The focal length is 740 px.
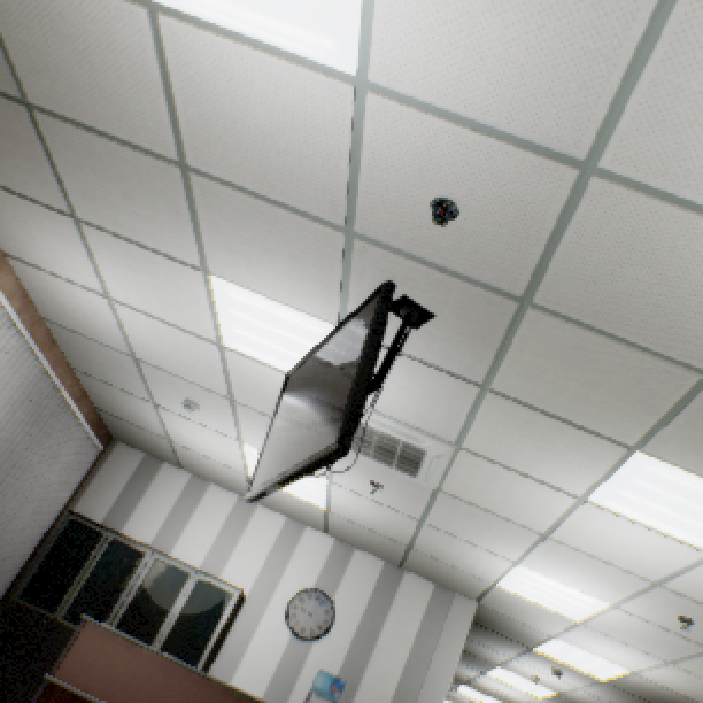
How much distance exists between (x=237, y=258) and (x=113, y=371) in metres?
3.32

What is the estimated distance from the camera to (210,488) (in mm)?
9402

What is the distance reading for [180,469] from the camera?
9.50 metres

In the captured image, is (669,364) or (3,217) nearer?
(669,364)

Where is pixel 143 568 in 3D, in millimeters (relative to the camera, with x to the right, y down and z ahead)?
(-2289, 2418, 8369)

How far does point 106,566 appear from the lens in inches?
329

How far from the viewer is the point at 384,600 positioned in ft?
29.0

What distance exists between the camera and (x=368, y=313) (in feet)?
11.6

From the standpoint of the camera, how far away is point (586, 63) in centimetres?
254

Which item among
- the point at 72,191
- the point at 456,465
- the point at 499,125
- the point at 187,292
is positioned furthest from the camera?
the point at 456,465

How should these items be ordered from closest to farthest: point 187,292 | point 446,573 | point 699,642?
point 187,292 → point 699,642 → point 446,573

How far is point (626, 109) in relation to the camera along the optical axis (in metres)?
2.62

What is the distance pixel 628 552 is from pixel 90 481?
6.53 meters

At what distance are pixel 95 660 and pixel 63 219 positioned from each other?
3086 millimetres

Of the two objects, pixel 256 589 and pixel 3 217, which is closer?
pixel 3 217

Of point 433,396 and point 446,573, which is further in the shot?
point 446,573

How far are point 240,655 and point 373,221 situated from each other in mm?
6396

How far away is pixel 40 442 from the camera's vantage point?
303 inches

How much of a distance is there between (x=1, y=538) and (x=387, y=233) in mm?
5966

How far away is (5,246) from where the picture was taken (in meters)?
6.04

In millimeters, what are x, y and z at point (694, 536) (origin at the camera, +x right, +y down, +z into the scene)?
(2448, 1312, 5092)

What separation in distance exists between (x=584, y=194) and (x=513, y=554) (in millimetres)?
4747

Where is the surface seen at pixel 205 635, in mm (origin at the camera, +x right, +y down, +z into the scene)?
(-1544, 3052, 8049)
